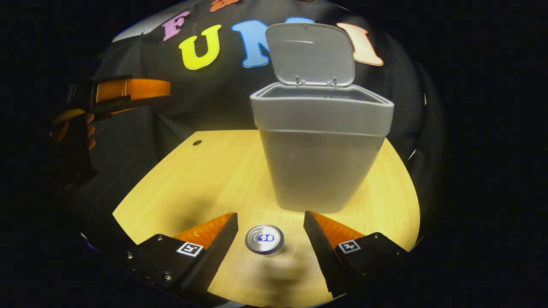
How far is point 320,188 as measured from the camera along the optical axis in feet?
0.712

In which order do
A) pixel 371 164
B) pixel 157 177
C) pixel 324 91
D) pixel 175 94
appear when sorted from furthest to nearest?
pixel 175 94 → pixel 157 177 → pixel 324 91 → pixel 371 164

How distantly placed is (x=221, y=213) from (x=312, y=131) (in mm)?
314

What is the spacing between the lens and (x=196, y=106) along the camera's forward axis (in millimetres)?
627

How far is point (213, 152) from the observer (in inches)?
21.48

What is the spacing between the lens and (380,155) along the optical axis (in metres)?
0.439

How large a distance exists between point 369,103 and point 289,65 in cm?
22.4

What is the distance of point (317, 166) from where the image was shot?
185mm

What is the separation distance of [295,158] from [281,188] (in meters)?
0.088

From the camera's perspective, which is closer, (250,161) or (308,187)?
(308,187)

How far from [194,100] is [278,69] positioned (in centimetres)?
57.6

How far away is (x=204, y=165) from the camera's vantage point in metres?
0.481

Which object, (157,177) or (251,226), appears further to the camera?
(157,177)

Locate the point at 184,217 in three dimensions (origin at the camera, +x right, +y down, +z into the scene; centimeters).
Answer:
(-25.2, 19.5, 30.0)

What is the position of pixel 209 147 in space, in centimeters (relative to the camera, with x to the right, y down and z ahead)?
(-28.8, -5.2, 58.2)

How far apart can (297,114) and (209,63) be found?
2.083 feet

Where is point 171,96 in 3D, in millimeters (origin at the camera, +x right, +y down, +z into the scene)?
(-582, -405, 562)

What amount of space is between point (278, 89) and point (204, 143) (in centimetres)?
50.8

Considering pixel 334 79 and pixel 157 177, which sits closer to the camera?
pixel 334 79

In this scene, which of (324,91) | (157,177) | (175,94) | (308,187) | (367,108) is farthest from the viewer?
(175,94)

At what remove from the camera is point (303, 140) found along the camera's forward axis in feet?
0.526

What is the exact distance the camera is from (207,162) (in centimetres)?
49.4

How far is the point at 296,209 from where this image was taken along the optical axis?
29.4cm
